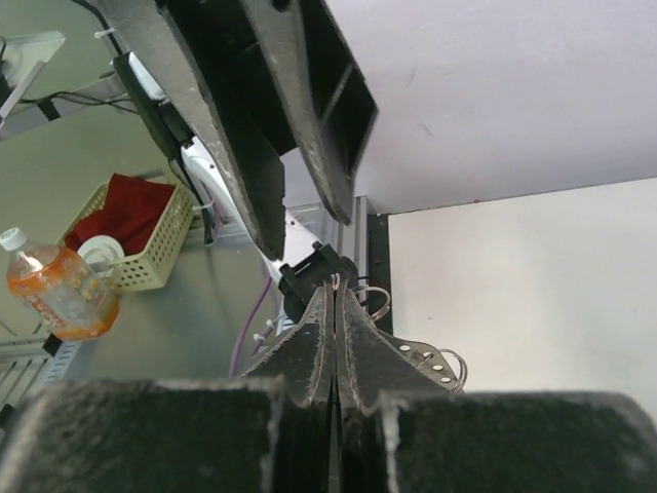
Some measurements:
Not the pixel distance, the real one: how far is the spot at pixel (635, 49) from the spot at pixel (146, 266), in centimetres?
80.6 cm
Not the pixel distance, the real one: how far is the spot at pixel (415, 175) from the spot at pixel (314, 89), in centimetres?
64.3 cm
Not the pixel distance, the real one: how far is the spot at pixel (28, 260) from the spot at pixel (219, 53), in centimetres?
58.2 cm
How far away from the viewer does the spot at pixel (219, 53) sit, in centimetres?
18.2 cm
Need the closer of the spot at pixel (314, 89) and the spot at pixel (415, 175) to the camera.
The spot at pixel (314, 89)
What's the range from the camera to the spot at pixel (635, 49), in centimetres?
61.4 cm
